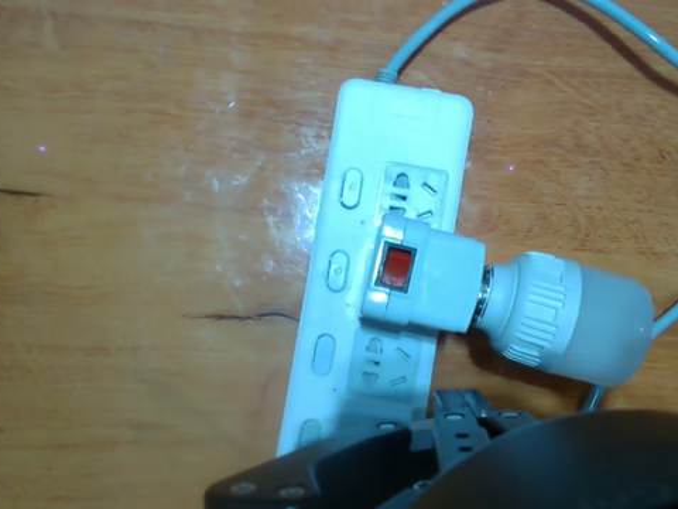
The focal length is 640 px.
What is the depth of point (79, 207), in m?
0.35
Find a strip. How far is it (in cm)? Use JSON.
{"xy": [375, 156], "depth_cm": 32.2}
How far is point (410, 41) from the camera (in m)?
0.35
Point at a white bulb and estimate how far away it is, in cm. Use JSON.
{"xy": [582, 321], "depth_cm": 25.4}
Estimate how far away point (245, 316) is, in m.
0.35
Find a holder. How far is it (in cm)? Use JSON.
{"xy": [418, 280], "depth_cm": 25.5}
